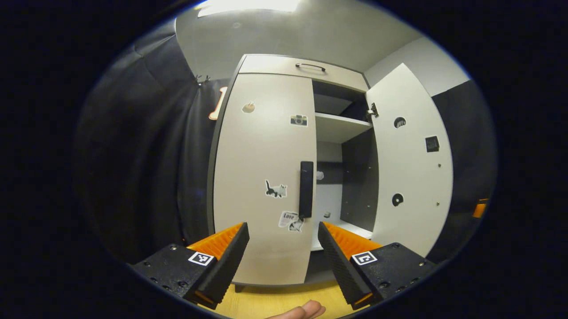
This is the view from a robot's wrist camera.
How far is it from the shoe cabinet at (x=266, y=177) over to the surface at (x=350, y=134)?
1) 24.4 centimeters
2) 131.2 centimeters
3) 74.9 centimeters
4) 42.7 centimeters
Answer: 4) 42.7 centimeters
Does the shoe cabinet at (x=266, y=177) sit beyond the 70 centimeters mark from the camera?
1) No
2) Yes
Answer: 1) No
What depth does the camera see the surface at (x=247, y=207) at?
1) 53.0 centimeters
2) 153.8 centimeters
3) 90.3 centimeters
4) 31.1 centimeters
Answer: 4) 31.1 centimeters
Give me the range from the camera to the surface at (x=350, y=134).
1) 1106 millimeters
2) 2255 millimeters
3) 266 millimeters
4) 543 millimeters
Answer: 4) 543 millimeters
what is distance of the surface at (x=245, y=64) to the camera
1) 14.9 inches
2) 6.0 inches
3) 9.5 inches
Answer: 1) 14.9 inches
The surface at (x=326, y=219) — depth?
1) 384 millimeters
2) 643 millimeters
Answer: 2) 643 millimeters
